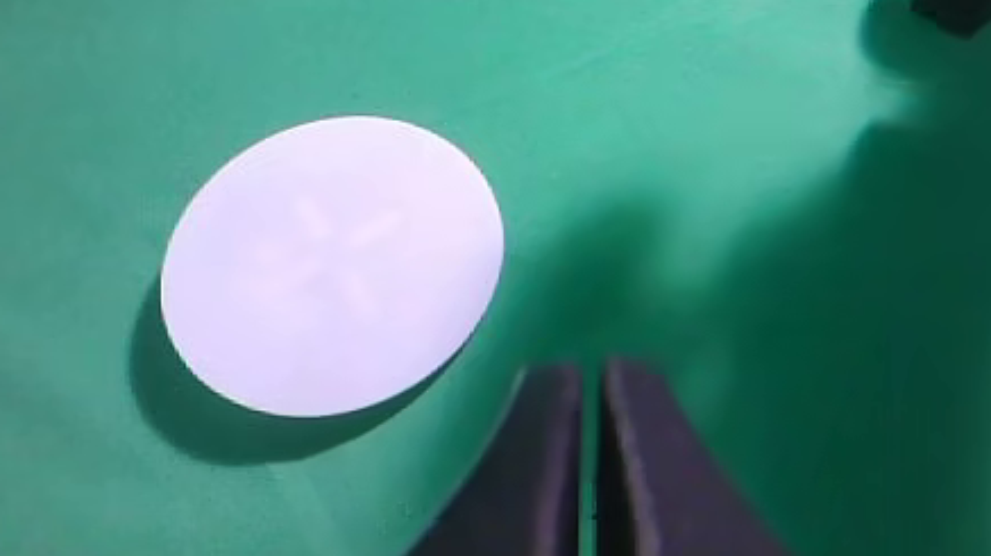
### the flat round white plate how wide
roughly 11.8 centimeters

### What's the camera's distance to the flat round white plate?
The flat round white plate sits about 38.5 centimeters away.

